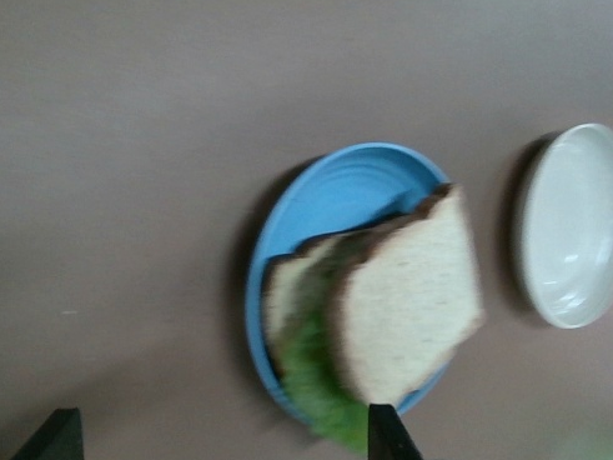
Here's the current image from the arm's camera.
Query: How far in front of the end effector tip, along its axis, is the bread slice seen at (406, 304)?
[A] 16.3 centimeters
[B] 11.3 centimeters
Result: A
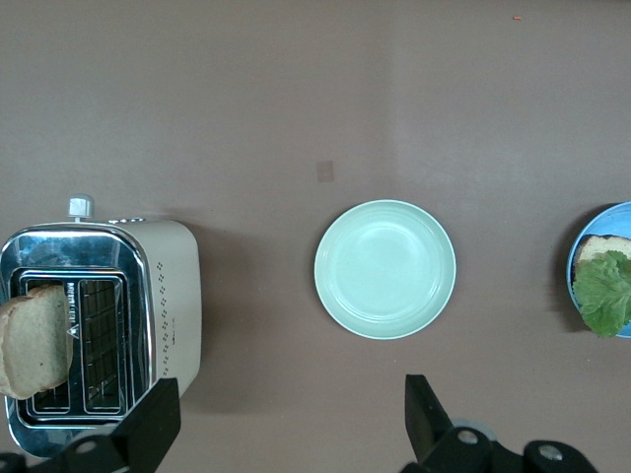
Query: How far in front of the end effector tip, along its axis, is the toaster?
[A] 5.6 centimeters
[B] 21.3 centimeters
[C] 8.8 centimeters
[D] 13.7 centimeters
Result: B
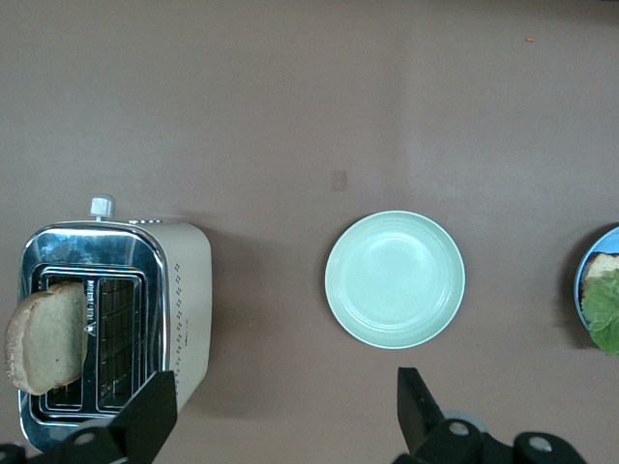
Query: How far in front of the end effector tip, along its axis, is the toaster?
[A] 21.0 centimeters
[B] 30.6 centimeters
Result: A
